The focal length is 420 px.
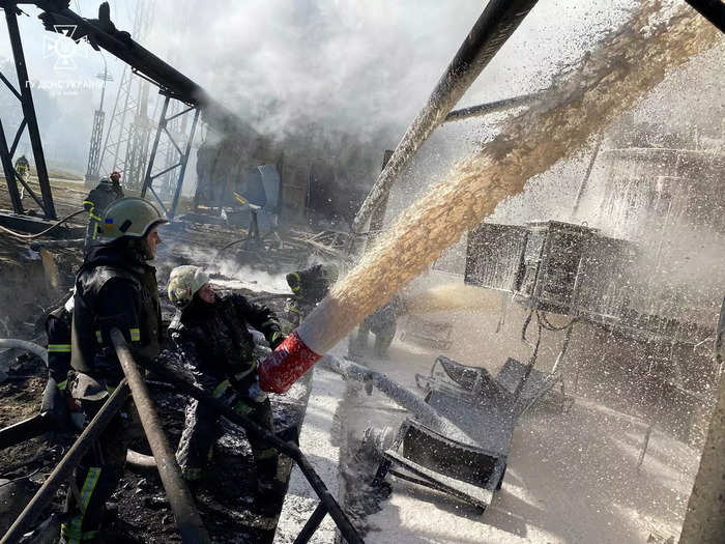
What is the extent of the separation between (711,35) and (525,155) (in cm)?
128

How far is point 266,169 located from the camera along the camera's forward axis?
2041 centimetres

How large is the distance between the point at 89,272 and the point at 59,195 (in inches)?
921

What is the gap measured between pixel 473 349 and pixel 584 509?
4.59 m

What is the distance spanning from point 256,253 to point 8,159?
248 inches

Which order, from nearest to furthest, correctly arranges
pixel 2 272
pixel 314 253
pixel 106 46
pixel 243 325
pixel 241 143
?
pixel 243 325, pixel 2 272, pixel 106 46, pixel 314 253, pixel 241 143

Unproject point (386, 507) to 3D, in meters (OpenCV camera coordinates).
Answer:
(0.21, 2.01, 3.62)

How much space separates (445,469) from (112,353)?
10.1 feet

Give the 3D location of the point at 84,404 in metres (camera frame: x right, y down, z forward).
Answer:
(-1.83, 0.87, 2.78)

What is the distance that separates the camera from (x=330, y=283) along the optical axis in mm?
6730

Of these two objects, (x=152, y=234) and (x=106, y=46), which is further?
(x=106, y=46)

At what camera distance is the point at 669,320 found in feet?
17.1

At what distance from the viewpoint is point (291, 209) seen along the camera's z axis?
21.0 metres

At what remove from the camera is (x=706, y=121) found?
24.5ft

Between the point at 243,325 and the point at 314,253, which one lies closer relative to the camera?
the point at 243,325

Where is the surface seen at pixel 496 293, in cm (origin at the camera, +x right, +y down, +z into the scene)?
(285, 46, 898)

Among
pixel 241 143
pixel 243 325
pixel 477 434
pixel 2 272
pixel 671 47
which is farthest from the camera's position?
pixel 241 143

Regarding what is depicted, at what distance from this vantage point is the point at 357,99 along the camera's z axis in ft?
61.7

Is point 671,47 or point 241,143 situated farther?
point 241,143

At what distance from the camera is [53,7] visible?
8336mm

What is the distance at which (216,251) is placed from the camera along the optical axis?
534 inches

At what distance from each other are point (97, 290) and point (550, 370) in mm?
7203

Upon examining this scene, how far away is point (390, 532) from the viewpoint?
3342 millimetres
